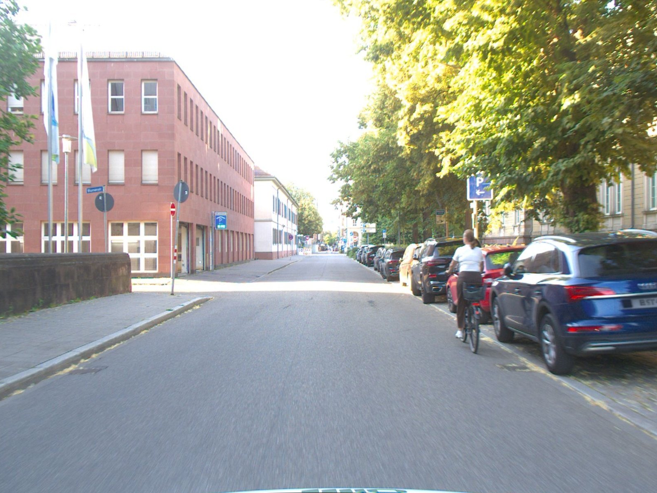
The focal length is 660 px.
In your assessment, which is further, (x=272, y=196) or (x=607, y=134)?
(x=272, y=196)

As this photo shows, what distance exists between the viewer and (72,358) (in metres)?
9.26

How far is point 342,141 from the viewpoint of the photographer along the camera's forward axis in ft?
161

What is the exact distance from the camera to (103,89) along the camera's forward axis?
1164 inches

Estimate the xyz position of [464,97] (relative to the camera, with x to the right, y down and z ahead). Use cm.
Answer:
(402, -420, 1964)

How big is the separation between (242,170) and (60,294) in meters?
41.9

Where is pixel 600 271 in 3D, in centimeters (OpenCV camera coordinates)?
(319, 28, 782)

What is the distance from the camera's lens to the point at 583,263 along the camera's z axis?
26.2ft

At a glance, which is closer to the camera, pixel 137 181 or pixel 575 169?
pixel 575 169

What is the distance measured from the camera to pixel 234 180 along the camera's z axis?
1973 inches

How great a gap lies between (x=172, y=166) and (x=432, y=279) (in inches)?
619

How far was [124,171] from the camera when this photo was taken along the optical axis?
29.7m

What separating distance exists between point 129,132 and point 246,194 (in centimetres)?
2895

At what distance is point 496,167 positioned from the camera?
63.5 ft

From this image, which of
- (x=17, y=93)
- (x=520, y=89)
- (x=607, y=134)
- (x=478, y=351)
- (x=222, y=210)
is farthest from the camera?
(x=222, y=210)

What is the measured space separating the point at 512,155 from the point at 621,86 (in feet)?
18.4

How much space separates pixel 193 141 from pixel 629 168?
21.4m

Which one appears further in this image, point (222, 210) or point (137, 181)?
point (222, 210)

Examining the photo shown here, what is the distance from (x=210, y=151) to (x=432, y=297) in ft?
77.6

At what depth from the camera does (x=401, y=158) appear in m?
33.5

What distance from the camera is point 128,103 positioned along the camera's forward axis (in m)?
29.6

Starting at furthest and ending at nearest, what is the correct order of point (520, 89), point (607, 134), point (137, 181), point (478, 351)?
point (137, 181) > point (520, 89) > point (607, 134) > point (478, 351)

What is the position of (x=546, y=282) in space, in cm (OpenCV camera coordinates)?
(281, 44, 859)
